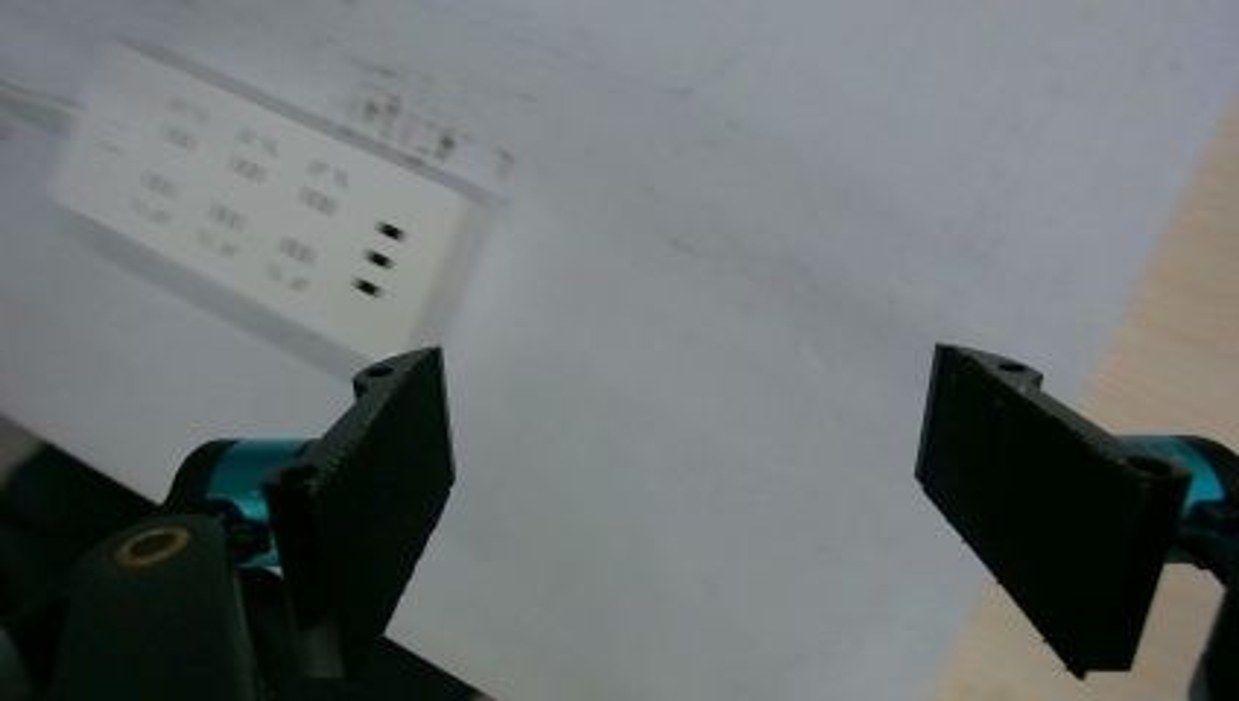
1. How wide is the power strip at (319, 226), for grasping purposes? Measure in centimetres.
8.8 centimetres
